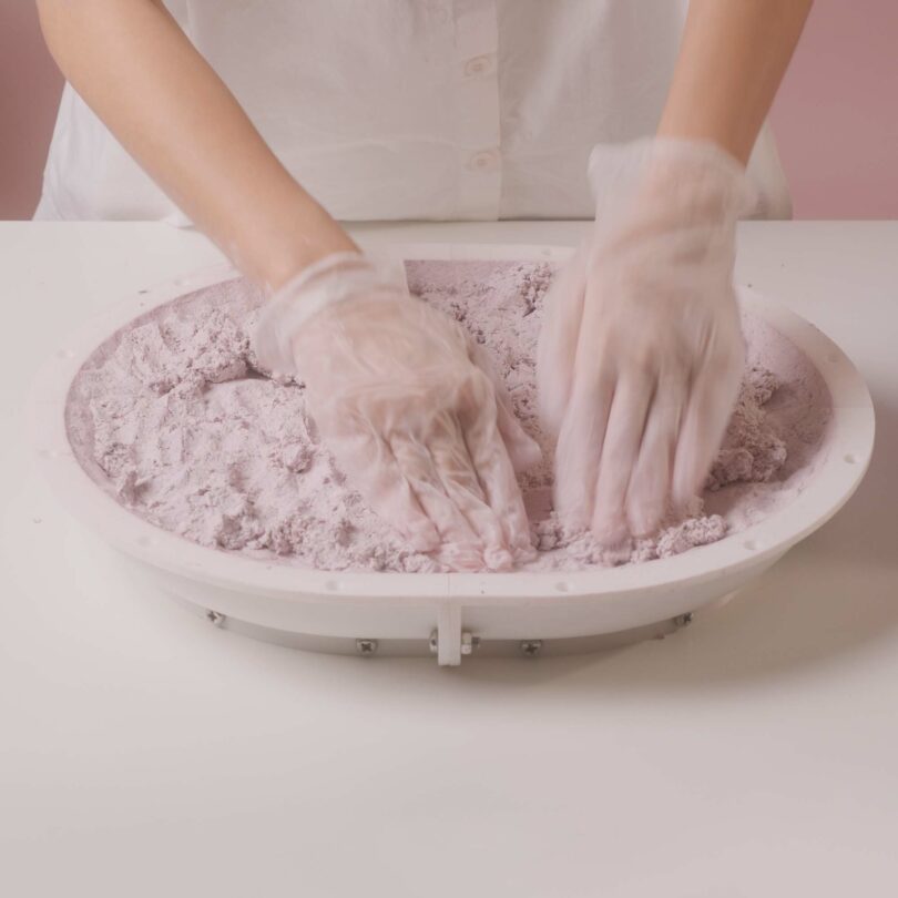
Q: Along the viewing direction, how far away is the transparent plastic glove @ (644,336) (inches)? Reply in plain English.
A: Estimated at 36.1 inches.
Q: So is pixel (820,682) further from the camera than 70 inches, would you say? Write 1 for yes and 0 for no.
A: 0
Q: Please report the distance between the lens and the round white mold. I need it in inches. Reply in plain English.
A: 32.2 inches or so.
